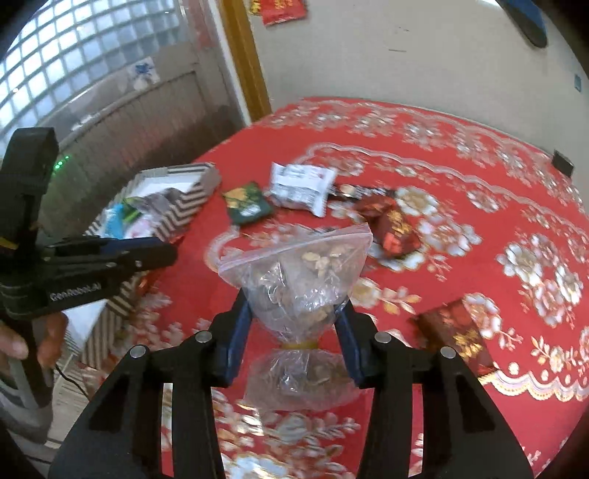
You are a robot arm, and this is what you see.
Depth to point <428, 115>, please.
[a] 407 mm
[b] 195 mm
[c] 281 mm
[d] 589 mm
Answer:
a
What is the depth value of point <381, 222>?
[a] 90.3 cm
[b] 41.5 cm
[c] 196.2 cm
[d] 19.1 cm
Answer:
d
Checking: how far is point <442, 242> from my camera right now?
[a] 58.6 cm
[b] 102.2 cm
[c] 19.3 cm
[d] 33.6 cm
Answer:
c
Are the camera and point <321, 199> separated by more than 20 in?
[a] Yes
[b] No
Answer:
b
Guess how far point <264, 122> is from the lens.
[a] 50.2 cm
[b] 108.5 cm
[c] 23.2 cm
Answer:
a
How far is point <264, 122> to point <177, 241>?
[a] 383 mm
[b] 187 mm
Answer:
a
